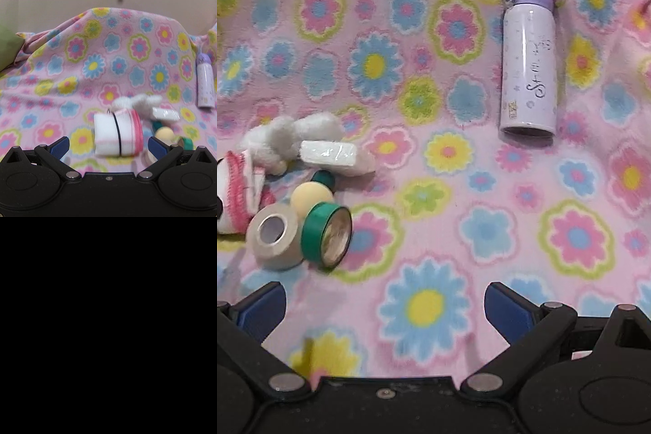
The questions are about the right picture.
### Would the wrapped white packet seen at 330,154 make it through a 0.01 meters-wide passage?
No

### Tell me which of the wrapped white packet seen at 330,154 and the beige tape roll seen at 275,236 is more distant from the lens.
wrapped white packet

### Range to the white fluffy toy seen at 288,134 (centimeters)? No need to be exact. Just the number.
31

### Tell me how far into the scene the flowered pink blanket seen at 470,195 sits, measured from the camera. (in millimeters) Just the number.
302

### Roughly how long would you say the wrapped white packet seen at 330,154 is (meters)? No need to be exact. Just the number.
0.07

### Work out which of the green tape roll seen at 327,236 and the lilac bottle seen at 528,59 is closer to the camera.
green tape roll

